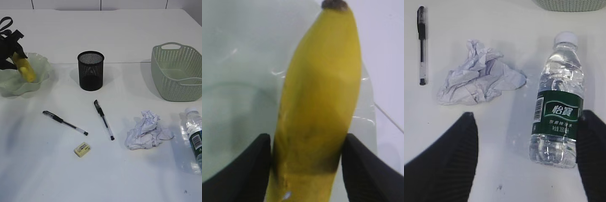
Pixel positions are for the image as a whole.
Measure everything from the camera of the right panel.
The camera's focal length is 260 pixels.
Input: sideways move needed to align with the crumpled paper at (480, 81) in mm?
Output: 59mm to the left
Input: How much more must the gripper move forward for its fingers to be level with the crumpled paper at (480, 81) in mm?
Output: about 233mm
